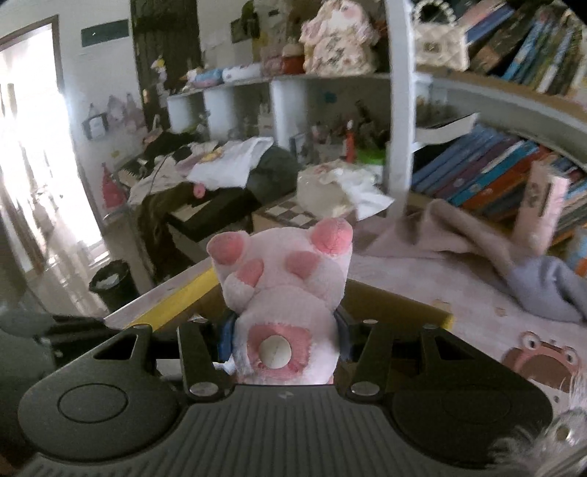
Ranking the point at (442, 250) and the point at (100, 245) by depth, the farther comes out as the point at (100, 245).
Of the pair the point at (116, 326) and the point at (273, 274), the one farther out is the point at (116, 326).
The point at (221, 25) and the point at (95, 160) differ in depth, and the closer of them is the point at (221, 25).
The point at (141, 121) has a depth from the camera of 208.5 centimetres.
